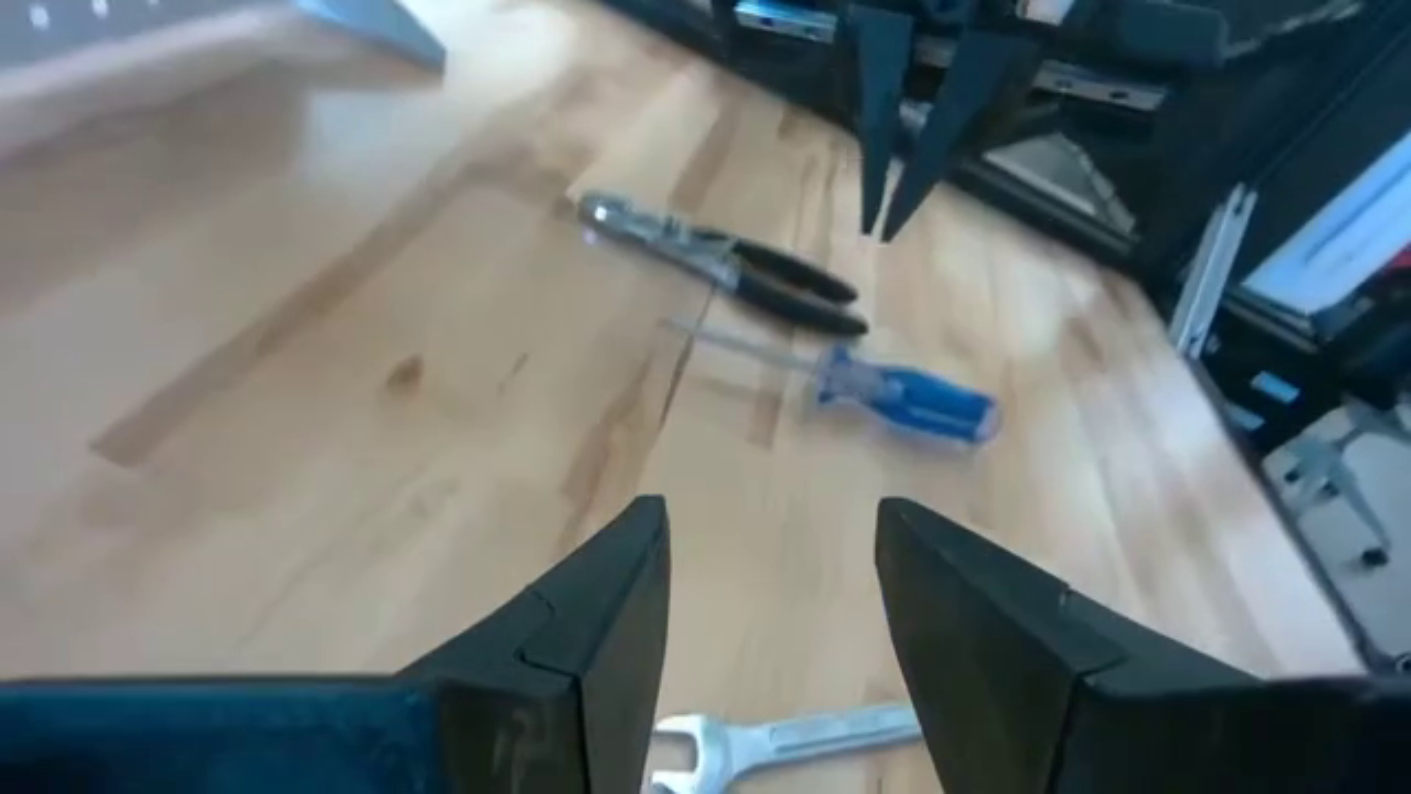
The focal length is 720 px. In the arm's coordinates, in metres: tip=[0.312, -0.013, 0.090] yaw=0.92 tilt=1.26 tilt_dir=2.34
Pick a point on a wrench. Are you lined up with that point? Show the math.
Wrench: at (737, 748)
Spot straight below the gripper: (584, 777)
Error right in the image ≈ 0.037 m
Error up in the image ≈ 0.012 m
Image right, in the arm's axes = (cos(yaw), sin(yaw)) = (cos(0.92), sin(0.92)) = (0.606, 0.796)
Image up, in the arm's axes = (-sin(yaw), cos(yaw)) = (-0.796, 0.606)
Move = error right * image right + error up * image up = 0.037 * (0.606, 0.796) + 0.012 * (-0.796, 0.606) = (0.013, 0.037) m
New position = tip + move = (0.312, -0.013) + (0.013, 0.037) = (0.325, 0.024) m
Distance to move = sqrt(0.013^2 + 0.037^2) = 0.039 m
Lined up (within 0.02 m)? 0.039 >= 0.02, so no
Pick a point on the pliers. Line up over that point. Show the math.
Pliers: at (766, 276)
Spot straight below the gripper: (584, 777)
Error right in the image ≈ 0.058 m
Error up in the image ≈ 0.255 m
Image right, in the arm's axes = (cos(yaw), sin(yaw)) = (cos(0.92), sin(0.92)) = (0.606, 0.796)
Image up, in the arm's axes = (-sin(yaw), cos(yaw)) = (-0.796, 0.606)
Move = error right * image right + error up * image up = 0.058 * (0.606, 0.796) + 0.255 * (-0.796, 0.606) = (-0.168, 0.201) m
New position = tip + move = (0.312, -0.013) + (-0.168, 0.201) = (0.144, 0.188) m
Distance to move = sqrt((-0.168)^2 + 0.201^2) = 0.262 m
Lined up to begin with (within 0.02 m)? 0.262 >= 0.02, so no
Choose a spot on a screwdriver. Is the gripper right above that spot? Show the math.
Screwdriver: at (909, 395)
Spot straight below the gripper: (584, 777)
Error right in the image ≈ 0.119 m
Error up in the image ≈ 0.174 m
Image right, in the arm's axes = (cos(yaw), sin(yaw)) = (cos(0.92), sin(0.92)) = (0.606, 0.796)
Image up, in the arm's axes = (-sin(yaw), cos(yaw)) = (-0.796, 0.606)
Move = error right * image right + error up * image up = 0.119 * (0.606, 0.796) + 0.174 * (-0.796, 0.606) = (-0.066, 0.200) m
New position = tip + move = (0.312, -0.013) + (-0.066, 0.200) = (0.246, 0.187) m
Distance to move = sqrt((-0.066)^2 + 0.200^2) = 0.211 m
Lined up (within 0.02 m)? 0.211 >= 0.02, so no
